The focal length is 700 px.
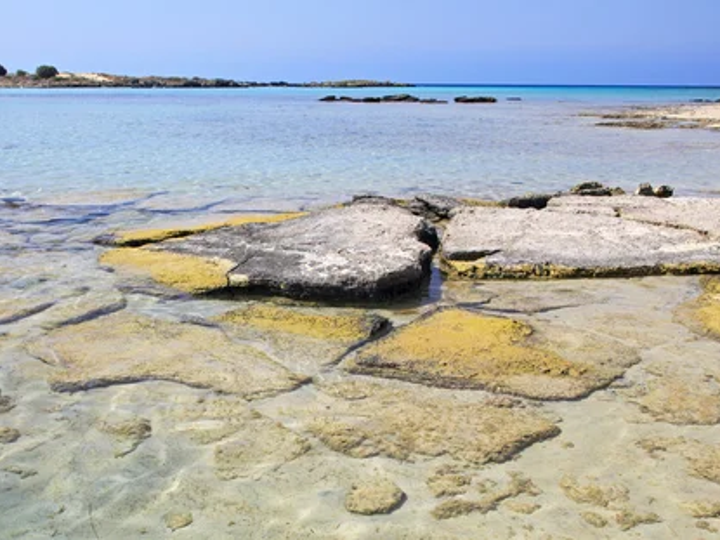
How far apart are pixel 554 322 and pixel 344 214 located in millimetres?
2524

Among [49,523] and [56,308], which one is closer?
[49,523]

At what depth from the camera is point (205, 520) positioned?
2.15 m

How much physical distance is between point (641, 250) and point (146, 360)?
139 inches

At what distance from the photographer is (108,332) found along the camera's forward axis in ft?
12.1

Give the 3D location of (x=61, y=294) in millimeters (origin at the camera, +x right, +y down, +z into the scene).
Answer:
(-1874, 152, 4374)

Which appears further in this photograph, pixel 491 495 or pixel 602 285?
pixel 602 285

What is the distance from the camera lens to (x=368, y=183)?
9.91 metres

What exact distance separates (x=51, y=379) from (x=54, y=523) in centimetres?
112

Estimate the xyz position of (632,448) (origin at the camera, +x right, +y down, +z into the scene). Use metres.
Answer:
(0.99, 0.65, 2.56)

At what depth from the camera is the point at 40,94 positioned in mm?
55964

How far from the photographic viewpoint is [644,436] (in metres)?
2.65

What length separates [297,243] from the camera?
505cm

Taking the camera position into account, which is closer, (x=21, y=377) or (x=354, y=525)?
(x=354, y=525)

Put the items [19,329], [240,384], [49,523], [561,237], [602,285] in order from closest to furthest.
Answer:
[49,523] < [240,384] < [19,329] < [602,285] < [561,237]

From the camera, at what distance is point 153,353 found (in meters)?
3.40

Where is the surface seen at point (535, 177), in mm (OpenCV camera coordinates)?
(2625, -1379, 10522)

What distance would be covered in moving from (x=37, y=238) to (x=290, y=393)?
13.1ft

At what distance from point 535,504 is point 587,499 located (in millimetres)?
176

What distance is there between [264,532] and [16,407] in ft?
4.51

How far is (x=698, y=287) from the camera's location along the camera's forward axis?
177 inches

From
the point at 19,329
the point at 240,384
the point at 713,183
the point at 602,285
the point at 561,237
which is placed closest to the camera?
the point at 240,384

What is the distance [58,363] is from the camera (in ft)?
10.7
